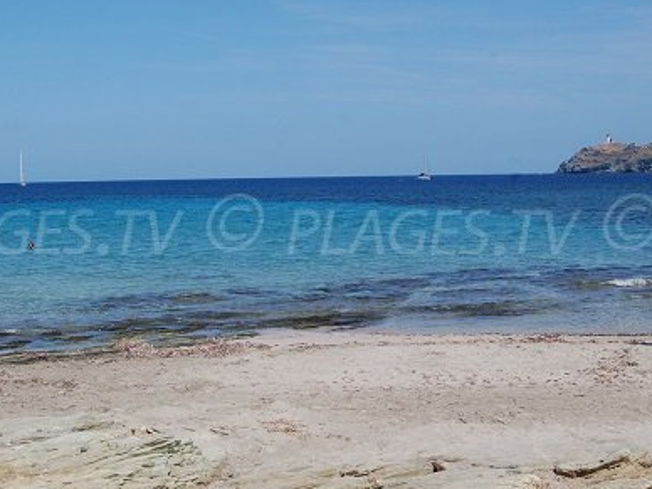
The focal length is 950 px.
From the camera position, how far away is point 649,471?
35.0 ft

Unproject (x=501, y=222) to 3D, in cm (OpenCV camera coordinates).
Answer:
(1330, -165, 7273)

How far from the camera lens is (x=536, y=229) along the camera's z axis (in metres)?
65.1

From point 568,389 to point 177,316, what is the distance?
14418mm

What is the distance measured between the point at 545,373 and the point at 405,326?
844cm

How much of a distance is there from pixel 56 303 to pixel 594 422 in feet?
70.7

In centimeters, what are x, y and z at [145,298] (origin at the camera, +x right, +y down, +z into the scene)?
(-625, 186, 3256)

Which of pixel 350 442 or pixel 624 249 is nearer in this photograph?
pixel 350 442

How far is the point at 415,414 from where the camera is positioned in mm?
14819

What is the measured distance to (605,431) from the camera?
13632 millimetres

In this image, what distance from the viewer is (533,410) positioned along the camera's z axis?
593 inches

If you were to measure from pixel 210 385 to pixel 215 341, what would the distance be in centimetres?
578

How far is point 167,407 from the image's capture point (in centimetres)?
1535

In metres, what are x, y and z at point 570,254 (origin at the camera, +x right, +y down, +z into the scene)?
(11.82, 0.50, 46.53)

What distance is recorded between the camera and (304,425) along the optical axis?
14097 millimetres

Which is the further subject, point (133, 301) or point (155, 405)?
point (133, 301)

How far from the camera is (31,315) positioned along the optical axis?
29.0 m

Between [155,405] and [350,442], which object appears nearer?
[350,442]

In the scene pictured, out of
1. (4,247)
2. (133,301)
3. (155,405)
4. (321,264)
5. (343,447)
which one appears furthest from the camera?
(4,247)

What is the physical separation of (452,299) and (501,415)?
57.2 feet

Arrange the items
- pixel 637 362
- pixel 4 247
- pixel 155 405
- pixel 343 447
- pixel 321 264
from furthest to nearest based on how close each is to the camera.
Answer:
1. pixel 4 247
2. pixel 321 264
3. pixel 637 362
4. pixel 155 405
5. pixel 343 447

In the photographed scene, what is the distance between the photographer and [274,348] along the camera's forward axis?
71.6ft

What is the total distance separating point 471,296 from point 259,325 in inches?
361
